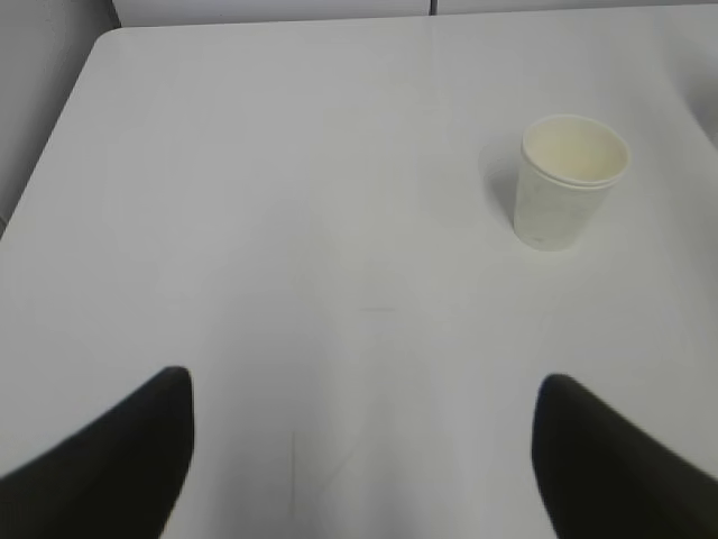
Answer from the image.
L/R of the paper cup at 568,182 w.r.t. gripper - Right
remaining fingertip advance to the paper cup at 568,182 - 25 centimeters
